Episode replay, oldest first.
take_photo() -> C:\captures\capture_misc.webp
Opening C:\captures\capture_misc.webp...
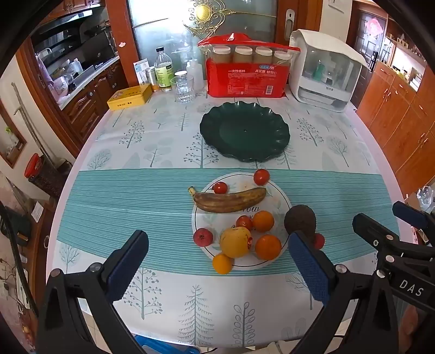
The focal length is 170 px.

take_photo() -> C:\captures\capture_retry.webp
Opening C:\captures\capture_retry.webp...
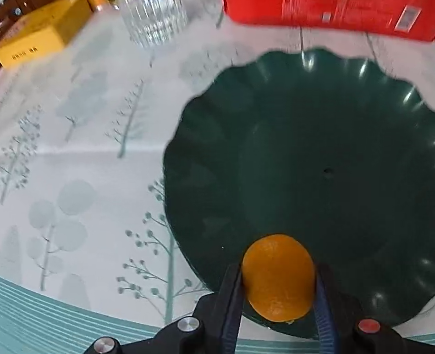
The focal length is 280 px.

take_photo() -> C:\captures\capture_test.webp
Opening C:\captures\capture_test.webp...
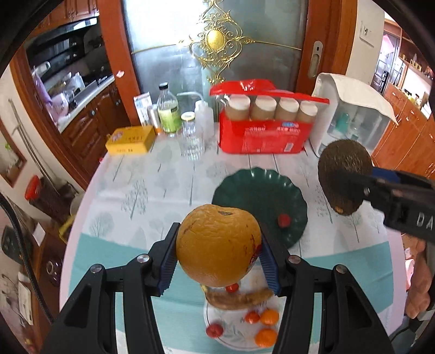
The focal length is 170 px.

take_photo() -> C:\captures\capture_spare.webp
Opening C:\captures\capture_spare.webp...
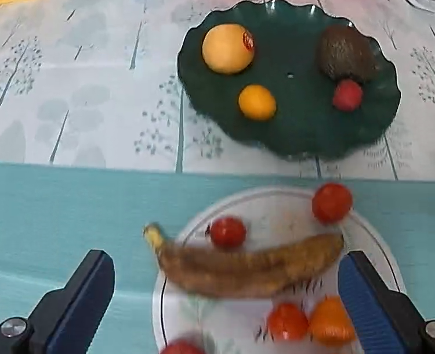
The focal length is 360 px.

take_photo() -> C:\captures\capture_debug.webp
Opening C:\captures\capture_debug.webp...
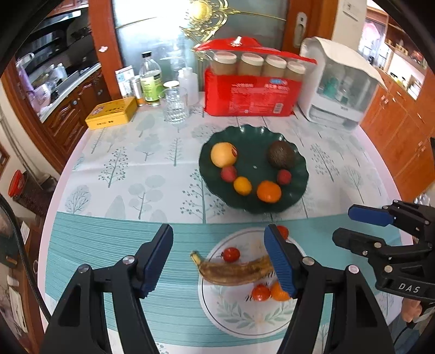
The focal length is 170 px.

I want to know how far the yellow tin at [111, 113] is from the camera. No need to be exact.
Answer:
Roughly 0.43 m from the viewpoint.
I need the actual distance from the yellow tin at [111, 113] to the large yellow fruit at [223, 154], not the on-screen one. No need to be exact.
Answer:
They're about 0.40 m apart.
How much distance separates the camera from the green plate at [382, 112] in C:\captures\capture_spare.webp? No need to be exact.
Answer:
It's about 0.33 m away.
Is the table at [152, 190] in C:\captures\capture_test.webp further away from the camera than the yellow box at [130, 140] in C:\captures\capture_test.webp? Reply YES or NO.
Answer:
NO
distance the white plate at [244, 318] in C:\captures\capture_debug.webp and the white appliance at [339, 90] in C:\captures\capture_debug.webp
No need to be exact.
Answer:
It comes to 0.65 m.
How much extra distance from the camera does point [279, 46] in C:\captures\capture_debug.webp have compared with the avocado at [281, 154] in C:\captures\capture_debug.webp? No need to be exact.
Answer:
Point [279, 46] in C:\captures\capture_debug.webp is 0.11 m farther back.
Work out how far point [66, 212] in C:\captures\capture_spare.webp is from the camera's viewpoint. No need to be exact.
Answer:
Its depth is about 0.30 m.
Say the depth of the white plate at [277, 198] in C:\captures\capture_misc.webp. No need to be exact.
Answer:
Maybe 0.34 m.
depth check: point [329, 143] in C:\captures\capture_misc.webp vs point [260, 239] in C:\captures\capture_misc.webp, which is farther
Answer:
It would be point [329, 143] in C:\captures\capture_misc.webp.
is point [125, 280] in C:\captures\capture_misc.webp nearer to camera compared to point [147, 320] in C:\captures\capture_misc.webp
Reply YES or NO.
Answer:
YES
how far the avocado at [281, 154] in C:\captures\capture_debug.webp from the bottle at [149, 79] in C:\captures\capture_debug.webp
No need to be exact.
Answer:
Roughly 0.45 m in a straight line.
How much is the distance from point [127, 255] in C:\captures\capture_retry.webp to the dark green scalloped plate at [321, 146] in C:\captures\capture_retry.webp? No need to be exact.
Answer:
Best guess: 0.17 m.
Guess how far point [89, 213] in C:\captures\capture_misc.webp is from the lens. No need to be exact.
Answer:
Looks like 0.33 m.
